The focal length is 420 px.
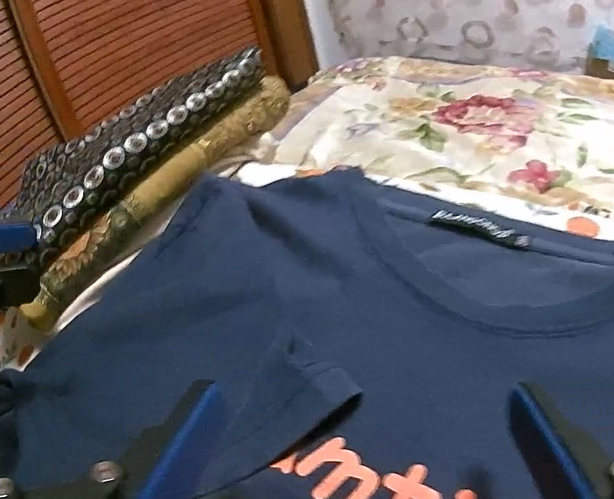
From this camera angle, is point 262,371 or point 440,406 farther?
point 262,371

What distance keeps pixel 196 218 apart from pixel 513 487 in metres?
0.228

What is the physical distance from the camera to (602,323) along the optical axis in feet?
0.460

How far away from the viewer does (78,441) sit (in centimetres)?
17.7

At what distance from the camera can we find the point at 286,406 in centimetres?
16.0

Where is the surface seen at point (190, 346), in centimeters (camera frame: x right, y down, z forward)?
(-5.8, 4.7, 20.1)

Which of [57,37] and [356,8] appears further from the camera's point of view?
[356,8]

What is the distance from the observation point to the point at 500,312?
0.536 feet

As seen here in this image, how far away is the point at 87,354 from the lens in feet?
0.720

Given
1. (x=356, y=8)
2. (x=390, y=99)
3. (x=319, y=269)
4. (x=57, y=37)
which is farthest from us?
(x=356, y=8)

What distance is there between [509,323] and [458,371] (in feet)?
0.100

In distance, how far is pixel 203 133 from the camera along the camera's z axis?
0.328 meters

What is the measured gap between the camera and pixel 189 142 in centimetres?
32.0

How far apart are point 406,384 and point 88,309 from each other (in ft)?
0.668

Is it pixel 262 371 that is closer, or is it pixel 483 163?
pixel 262 371

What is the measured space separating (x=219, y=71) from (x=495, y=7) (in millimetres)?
1705

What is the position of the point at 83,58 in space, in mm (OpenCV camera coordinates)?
(-494, -413, 759)

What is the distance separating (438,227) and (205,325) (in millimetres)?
130

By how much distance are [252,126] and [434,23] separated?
1764 millimetres

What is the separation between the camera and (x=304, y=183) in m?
0.272

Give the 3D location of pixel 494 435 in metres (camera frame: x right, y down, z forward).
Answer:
(0.064, 0.065, 0.127)

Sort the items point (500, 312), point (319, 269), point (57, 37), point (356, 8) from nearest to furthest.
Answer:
point (500, 312), point (319, 269), point (57, 37), point (356, 8)

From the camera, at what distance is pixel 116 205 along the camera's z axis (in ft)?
0.940
